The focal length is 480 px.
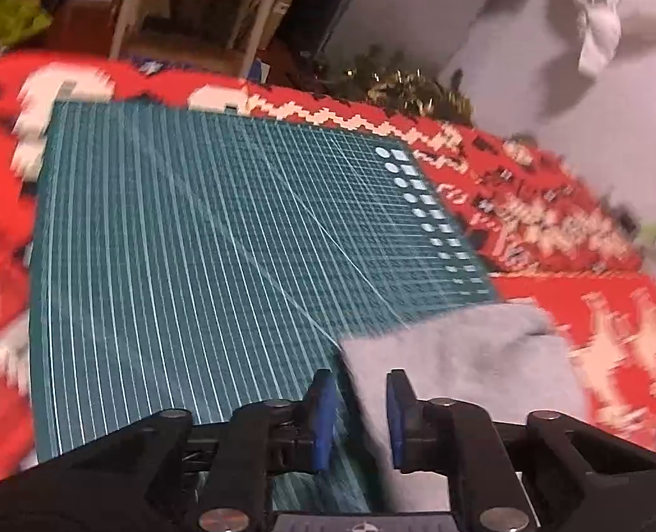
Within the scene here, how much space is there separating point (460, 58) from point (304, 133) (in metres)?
1.631

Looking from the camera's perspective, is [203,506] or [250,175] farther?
[250,175]

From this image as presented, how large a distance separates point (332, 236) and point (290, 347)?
91 millimetres

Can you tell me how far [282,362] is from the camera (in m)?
0.223

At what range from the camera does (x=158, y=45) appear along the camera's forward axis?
4.182 feet

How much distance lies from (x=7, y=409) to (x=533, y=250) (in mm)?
406

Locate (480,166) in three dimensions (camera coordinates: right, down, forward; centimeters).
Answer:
(15.7, -10.4, 46.8)

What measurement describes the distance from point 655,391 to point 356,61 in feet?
4.353

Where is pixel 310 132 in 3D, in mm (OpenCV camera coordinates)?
(-15, -106, 368)

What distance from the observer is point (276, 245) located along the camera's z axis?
273 mm

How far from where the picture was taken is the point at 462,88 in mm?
1734

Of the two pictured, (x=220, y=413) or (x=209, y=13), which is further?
(x=209, y=13)

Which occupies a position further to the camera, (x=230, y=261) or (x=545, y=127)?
(x=545, y=127)

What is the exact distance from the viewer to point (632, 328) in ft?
1.300

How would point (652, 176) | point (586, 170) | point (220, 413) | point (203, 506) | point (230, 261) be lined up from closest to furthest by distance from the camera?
point (203, 506)
point (220, 413)
point (230, 261)
point (652, 176)
point (586, 170)

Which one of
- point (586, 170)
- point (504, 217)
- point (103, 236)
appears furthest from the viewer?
point (586, 170)

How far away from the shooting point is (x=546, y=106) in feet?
4.633

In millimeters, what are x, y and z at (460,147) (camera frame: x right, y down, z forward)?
(138, -126, 477)

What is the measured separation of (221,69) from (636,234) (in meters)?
1.281

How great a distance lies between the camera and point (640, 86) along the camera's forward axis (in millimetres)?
1102

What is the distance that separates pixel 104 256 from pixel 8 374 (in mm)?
78

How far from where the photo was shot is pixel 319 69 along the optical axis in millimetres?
1517

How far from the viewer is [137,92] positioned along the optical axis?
0.313m
